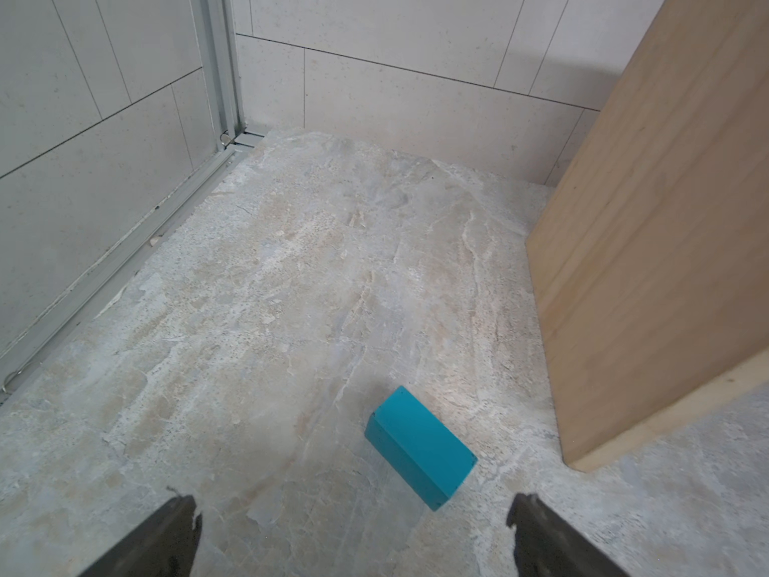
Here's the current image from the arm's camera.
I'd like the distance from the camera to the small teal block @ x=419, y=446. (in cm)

It's roughly 16.2 cm from the lens.

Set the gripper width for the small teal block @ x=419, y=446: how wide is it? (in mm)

Probably around 33 mm.

